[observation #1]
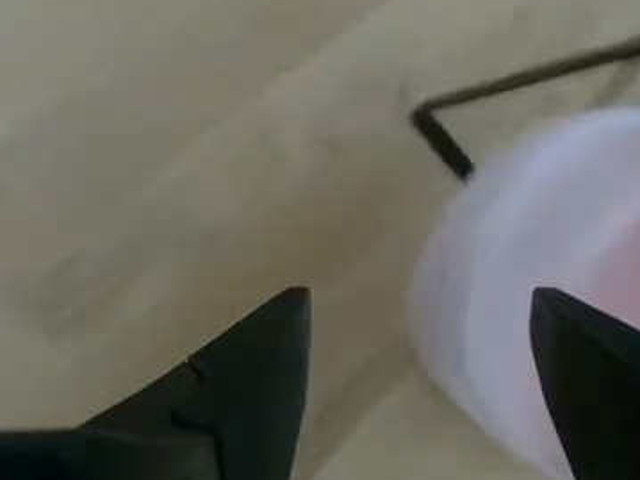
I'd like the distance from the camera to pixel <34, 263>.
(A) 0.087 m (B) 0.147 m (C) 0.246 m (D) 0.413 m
C
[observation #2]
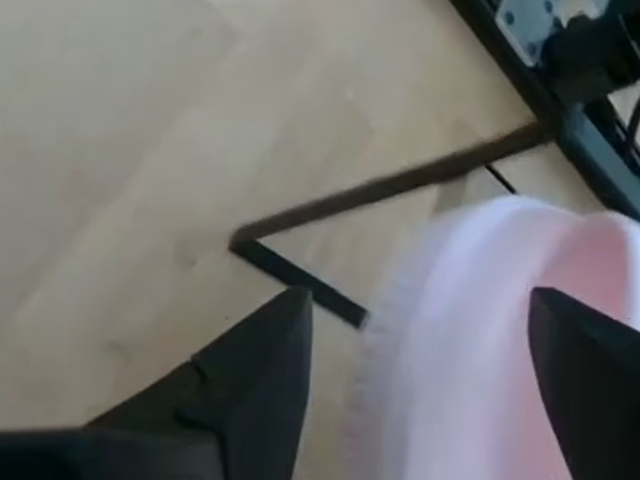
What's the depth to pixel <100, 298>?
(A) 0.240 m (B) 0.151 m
A
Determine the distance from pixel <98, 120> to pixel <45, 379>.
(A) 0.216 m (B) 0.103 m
B
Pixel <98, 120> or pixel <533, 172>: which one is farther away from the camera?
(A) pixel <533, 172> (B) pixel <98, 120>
A
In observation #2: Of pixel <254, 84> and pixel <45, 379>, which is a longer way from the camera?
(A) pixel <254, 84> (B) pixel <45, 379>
A
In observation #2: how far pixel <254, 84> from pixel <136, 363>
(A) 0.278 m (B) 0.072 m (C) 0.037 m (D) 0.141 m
D
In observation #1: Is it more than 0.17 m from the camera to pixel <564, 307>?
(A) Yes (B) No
B
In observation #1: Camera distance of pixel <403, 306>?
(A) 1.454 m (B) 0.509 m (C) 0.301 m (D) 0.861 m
C
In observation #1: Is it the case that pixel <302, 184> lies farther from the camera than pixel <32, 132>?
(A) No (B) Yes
B
